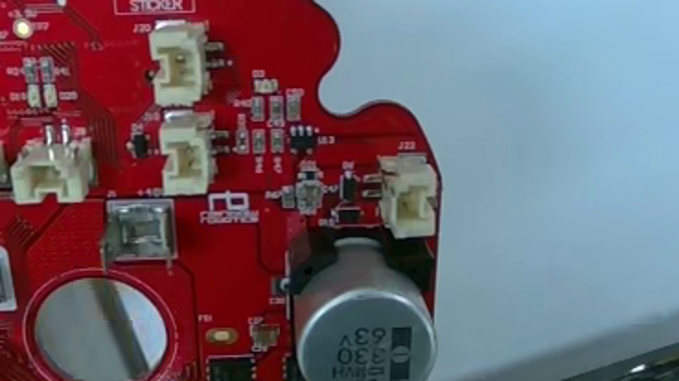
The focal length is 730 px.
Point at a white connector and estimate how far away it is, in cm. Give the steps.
Pixel: (179, 52)
Edge pixels: (176, 22), (182, 106)
Span in pixels = sqrt((182 - 176)^2 + (106 - 22)^2) = 84 px
Actual span ≈ 1.1 cm
Distance from the camera = focal length * actual span / span in pixels = 730 * 1.1 / 84 = 9.6 cm
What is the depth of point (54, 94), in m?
0.099
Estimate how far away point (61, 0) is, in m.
0.095
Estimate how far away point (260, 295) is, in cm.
11.1
